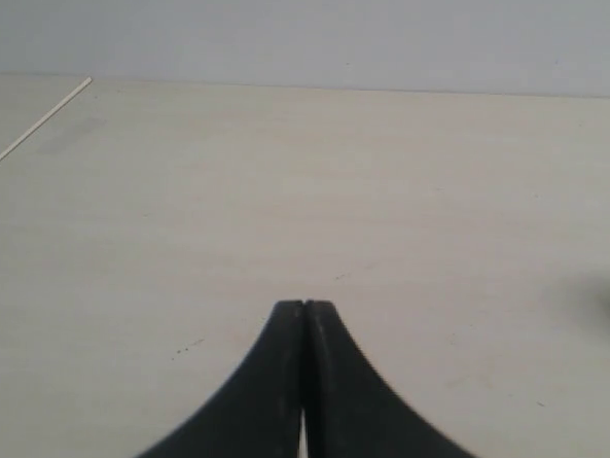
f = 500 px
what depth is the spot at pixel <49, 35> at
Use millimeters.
Its depth is about 642 mm.
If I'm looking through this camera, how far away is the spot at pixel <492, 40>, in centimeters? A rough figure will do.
The spot at pixel <492, 40> sits about 59 cm away.
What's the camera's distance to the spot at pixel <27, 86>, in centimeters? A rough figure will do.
It's roughly 65 cm from the lens.
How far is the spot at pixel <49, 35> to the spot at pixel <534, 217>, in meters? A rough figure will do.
About 0.61 m, straight-line.
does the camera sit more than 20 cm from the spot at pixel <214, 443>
no
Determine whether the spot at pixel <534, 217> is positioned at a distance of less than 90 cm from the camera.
yes
